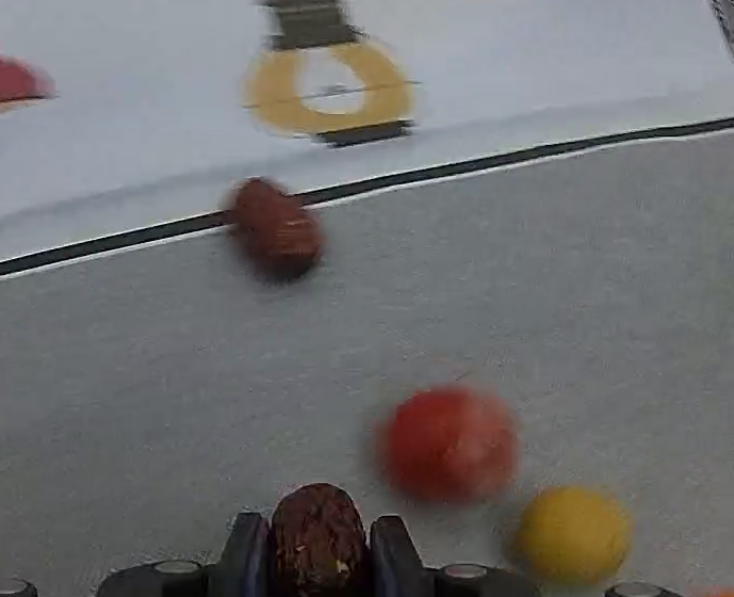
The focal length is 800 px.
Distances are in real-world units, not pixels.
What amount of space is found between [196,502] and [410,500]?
54 millimetres

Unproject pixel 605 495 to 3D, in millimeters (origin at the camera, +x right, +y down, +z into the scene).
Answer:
(66, 53, 206)

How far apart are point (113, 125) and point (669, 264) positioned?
0.194 meters

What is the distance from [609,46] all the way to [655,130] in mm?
46

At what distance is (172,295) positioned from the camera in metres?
0.219

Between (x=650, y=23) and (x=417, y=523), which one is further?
(x=650, y=23)

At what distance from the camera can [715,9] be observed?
0.353 metres

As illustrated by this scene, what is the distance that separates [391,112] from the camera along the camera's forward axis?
0.275 metres

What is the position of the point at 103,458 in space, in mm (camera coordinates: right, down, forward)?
(-65, 40, 187)

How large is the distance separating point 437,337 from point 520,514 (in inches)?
2.22

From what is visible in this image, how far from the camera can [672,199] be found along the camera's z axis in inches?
11.22

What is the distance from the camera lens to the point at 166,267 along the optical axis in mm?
224

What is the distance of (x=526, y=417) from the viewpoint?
0.217 m

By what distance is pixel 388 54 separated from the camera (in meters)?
0.285

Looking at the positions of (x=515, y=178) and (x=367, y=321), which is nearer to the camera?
(x=367, y=321)

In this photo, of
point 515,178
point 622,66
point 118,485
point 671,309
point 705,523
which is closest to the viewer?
point 118,485

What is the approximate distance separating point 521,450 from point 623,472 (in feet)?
0.104

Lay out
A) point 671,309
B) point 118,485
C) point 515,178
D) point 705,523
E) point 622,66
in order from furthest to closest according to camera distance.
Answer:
point 622,66
point 515,178
point 671,309
point 705,523
point 118,485

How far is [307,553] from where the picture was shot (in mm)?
134

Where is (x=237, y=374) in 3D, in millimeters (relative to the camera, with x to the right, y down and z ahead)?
(-34, 20, 208)

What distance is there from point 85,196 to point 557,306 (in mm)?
150

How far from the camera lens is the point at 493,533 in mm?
194

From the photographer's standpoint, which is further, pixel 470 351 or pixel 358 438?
pixel 470 351
